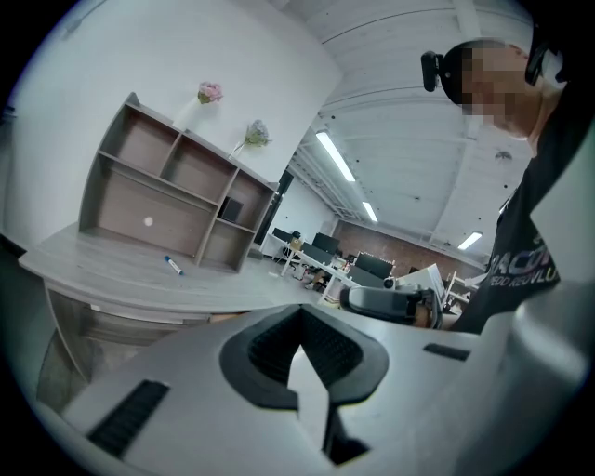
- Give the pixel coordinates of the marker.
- (x=175, y=265)
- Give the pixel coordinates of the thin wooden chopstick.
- not visible
